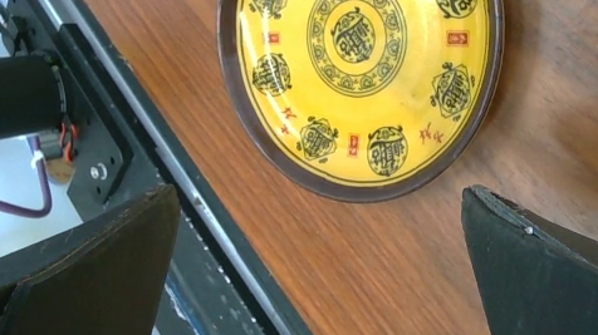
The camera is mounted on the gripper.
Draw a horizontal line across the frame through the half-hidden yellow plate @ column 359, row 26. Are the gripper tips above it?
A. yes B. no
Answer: B
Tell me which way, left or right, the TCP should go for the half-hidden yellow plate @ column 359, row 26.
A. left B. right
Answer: B
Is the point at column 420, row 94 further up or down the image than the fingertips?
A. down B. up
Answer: B
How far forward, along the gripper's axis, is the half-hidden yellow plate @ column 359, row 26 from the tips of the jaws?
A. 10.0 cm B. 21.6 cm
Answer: A
